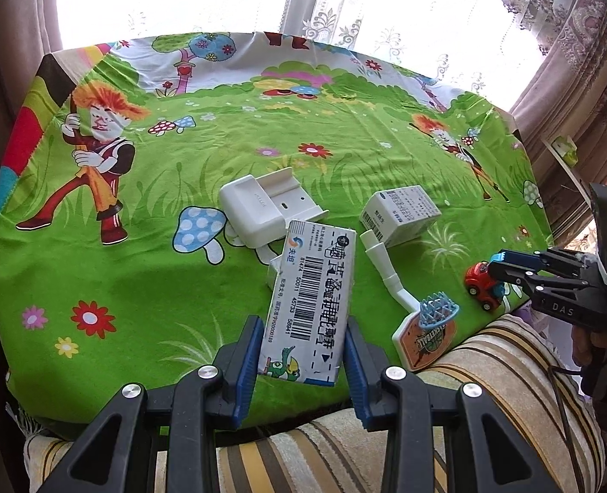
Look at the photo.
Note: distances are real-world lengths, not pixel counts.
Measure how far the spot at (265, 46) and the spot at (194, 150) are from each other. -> 35.8 cm
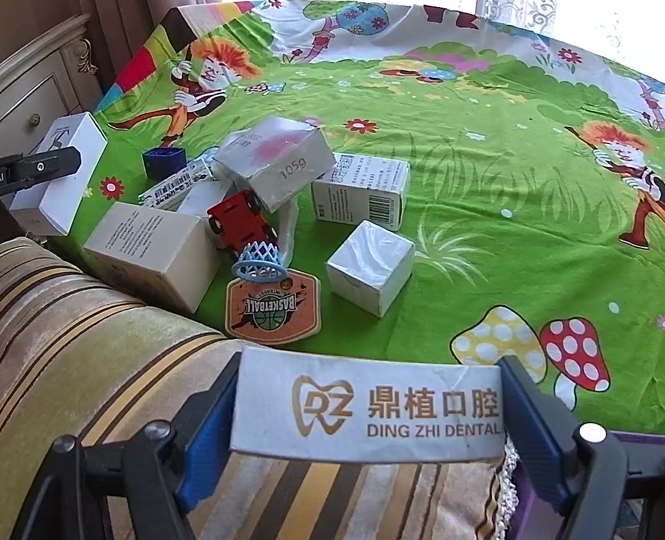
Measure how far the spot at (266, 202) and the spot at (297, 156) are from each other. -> 3.9 cm
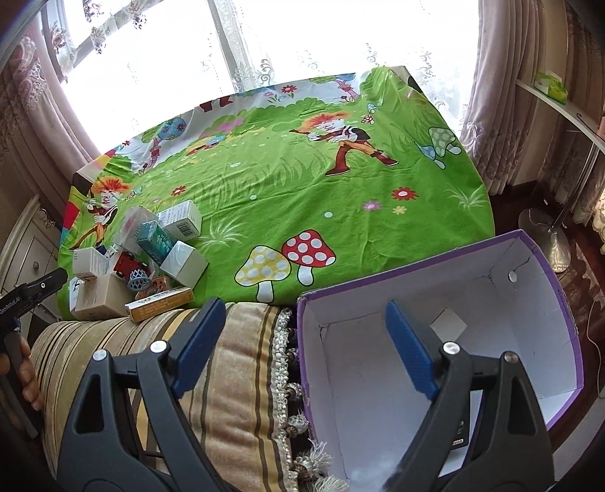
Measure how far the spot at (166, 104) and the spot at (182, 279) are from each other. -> 73.1 cm
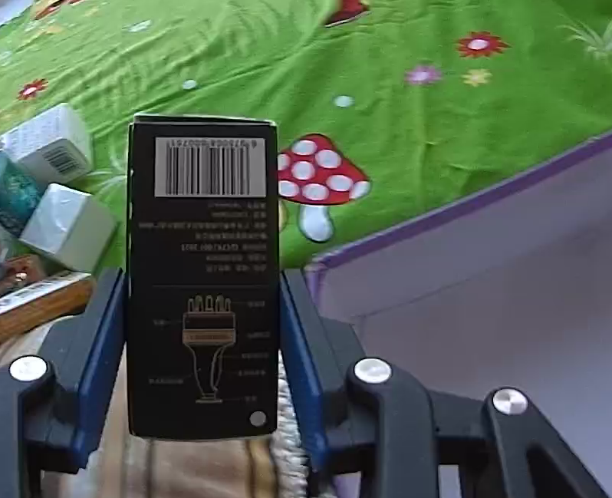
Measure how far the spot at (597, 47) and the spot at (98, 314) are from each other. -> 33.0 cm
